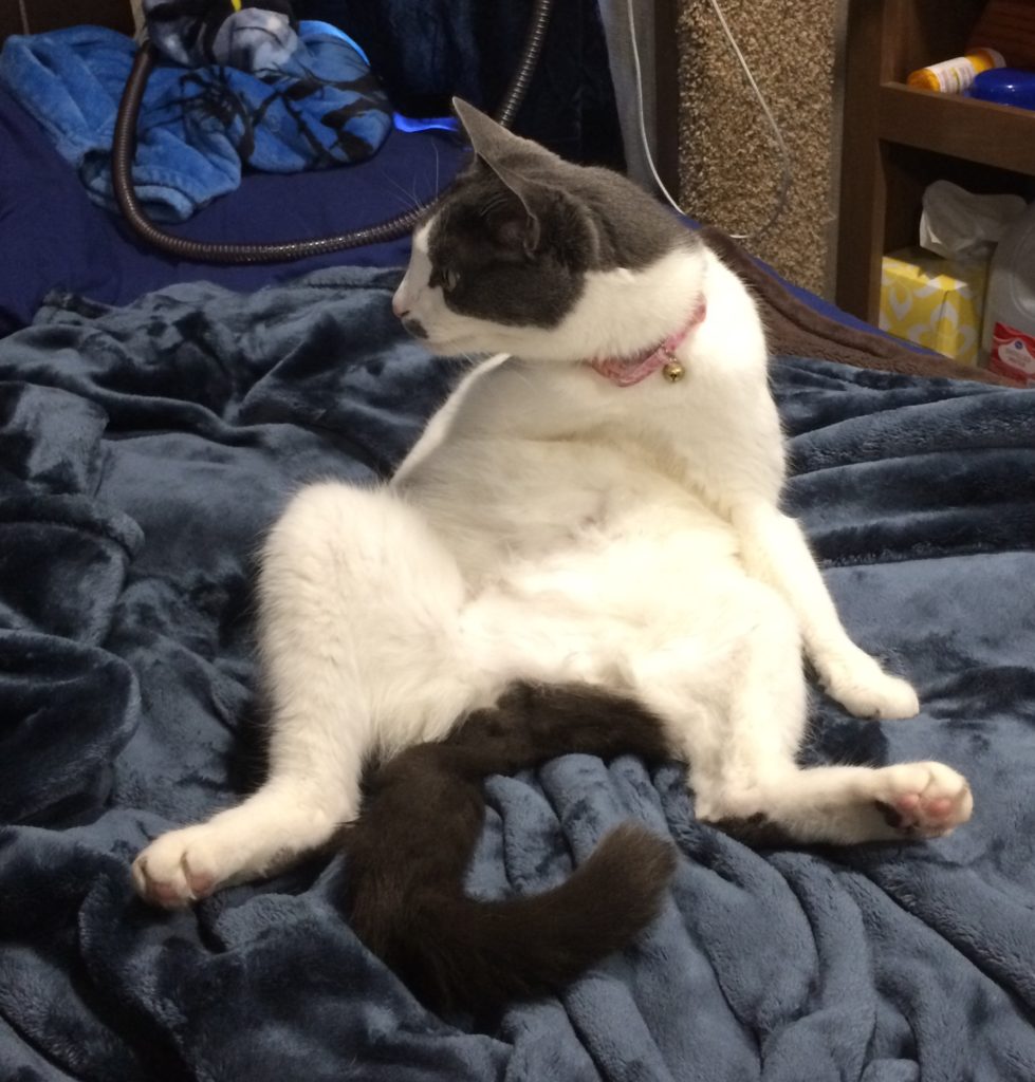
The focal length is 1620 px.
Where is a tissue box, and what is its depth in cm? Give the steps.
Location: (934, 302)
Edge pixels: (884, 260), (980, 341)
Size in the image = √((980 - 884)² + (341 - 260)²) = 126 px
Real size ≈ 12.7 cm
Distance from the camera = focal length · real size / size in the image = 1620 · 12.7 / 126 = 163.3 cm
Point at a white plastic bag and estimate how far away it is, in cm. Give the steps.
Location: (964, 221)
Edge pixels: (920, 224), (1023, 212)
Size in the image = √((1023 - 920)² + (224 - 212)²) = 104 px
Real size ≈ 10.3 cm
Distance from the camera = focal length · real size / size in the image = 1620 · 10.3 / 104 = 160.4 cm
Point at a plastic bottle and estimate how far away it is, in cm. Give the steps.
Location: (956, 72)
Edge pixels: (910, 86), (1002, 56)
Size in the image = √((1002 - 910)² + (86 - 56)²) = 97 px
Real size ≈ 9.0 cm
Distance from the camera = focal length · real size / size in the image = 1620 · 9.0 / 97 = 150.3 cm
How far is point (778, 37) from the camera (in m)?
1.537
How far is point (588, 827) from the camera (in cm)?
98.1
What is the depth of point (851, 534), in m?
1.187
